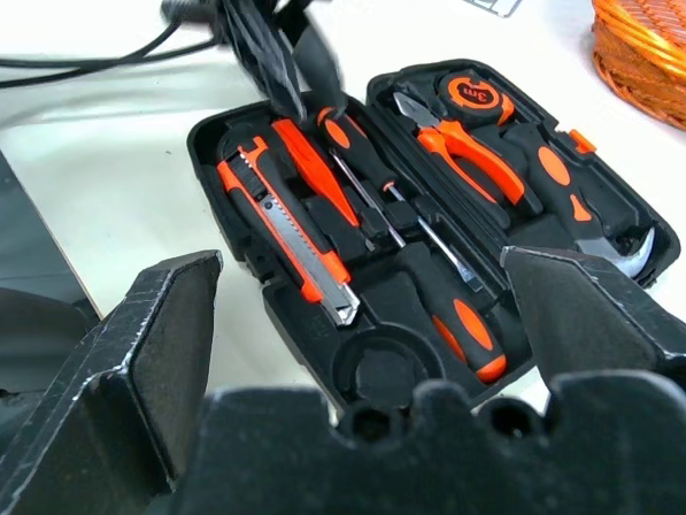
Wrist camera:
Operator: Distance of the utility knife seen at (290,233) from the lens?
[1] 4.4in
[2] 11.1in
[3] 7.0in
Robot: 2
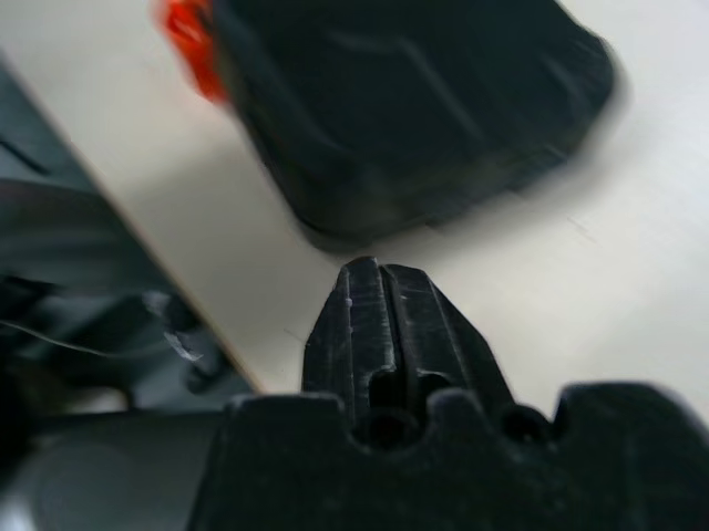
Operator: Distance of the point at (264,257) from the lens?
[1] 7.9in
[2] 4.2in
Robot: 1
